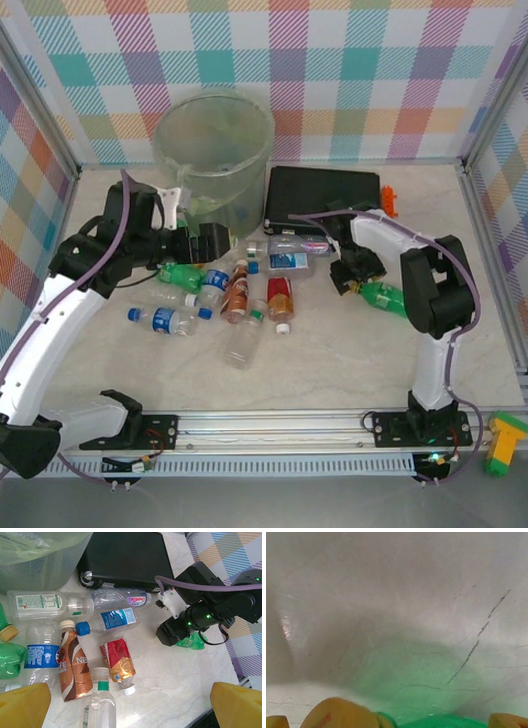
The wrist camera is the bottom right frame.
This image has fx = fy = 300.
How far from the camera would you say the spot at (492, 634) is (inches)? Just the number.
4.6
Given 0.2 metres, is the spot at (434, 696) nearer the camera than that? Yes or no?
Yes
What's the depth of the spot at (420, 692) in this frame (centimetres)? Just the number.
12.3
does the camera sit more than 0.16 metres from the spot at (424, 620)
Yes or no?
No
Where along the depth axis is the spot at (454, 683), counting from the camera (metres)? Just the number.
0.125
